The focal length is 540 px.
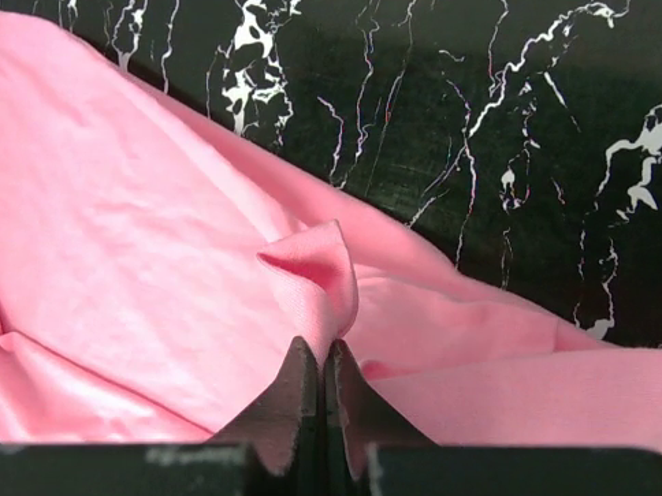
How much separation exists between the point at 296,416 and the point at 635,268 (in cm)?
20.4

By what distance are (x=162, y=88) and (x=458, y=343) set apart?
244mm

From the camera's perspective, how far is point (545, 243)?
252 mm

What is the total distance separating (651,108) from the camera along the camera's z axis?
233 mm

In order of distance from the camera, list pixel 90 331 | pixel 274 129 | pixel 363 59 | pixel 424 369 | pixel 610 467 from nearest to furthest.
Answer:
pixel 610 467 < pixel 424 369 < pixel 363 59 < pixel 274 129 < pixel 90 331

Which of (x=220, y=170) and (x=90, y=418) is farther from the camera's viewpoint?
(x=90, y=418)

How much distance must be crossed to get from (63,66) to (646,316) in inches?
15.60

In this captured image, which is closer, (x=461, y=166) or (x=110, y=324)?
(x=461, y=166)

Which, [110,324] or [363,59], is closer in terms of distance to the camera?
[363,59]

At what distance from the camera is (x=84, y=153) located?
379 millimetres

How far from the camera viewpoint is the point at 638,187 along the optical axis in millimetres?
235

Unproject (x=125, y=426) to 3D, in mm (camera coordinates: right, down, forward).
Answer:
(-143, 124, 362)

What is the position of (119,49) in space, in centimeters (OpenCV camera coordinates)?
(-14.2, -13.3, 36.4)

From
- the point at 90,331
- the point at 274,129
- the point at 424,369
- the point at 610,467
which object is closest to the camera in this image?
the point at 610,467

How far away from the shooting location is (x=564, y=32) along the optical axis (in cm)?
24.7

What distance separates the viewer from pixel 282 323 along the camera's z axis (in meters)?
0.310

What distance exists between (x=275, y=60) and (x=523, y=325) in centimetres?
19.9

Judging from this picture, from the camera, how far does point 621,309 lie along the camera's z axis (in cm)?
23.8

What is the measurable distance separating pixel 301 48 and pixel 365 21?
1.55 inches

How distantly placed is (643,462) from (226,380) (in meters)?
0.314

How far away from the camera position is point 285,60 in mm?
310

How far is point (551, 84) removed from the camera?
0.250m

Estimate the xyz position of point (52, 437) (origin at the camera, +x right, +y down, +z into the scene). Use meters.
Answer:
(-0.201, 0.137, 0.375)
